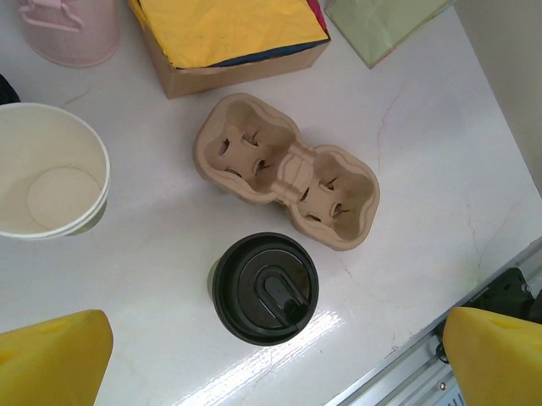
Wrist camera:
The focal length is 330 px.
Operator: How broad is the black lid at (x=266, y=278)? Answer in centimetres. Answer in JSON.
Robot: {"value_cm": 8.3}
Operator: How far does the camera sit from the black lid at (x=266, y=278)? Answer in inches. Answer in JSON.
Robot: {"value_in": 10.1}
